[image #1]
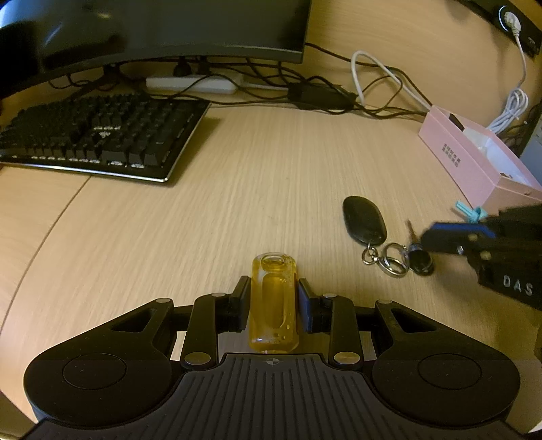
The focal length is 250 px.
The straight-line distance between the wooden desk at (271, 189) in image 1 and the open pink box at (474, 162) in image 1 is 28.9 cm.
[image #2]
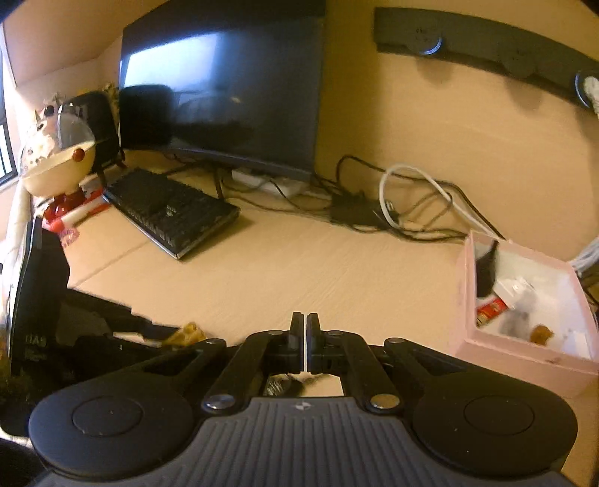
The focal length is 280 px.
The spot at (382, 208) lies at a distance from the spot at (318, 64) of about 24.1 cm.
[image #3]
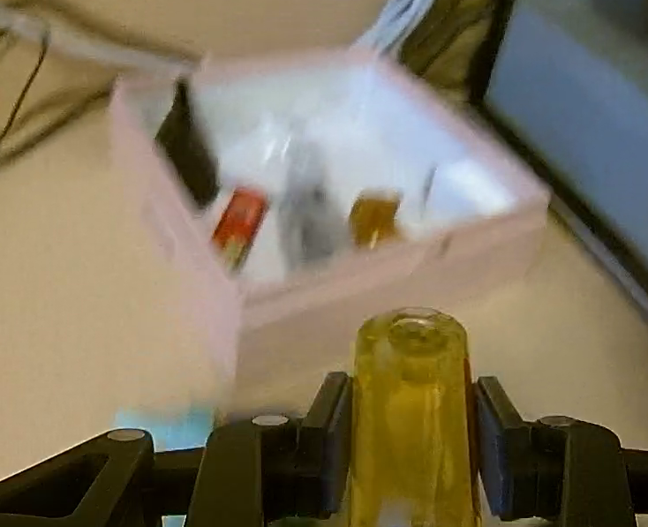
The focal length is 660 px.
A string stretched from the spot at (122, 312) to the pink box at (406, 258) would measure 15.6 cm.
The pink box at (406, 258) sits 32.9 cm from the camera.
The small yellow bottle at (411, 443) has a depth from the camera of 12.8 cm.
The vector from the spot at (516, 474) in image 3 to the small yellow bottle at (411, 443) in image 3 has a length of 3.4 cm.
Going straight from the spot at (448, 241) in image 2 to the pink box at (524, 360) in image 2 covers 28.3 cm.
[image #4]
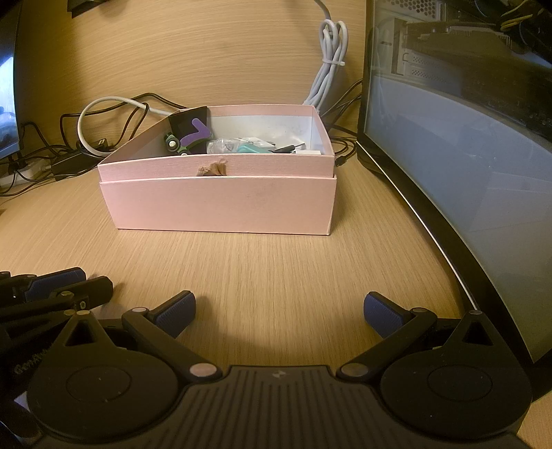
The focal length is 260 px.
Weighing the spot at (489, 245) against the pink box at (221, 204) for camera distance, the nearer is the spot at (489, 245).
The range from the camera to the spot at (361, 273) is 17.9 cm.
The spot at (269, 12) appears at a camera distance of 28.3 cm.
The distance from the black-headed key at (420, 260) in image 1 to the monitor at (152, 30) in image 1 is 43.3 cm.
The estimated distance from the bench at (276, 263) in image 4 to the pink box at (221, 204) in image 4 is 6.1 cm.
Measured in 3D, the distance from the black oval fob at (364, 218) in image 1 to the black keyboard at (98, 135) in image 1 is 29.8 cm.
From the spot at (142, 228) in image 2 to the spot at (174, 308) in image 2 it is 21.0 cm.
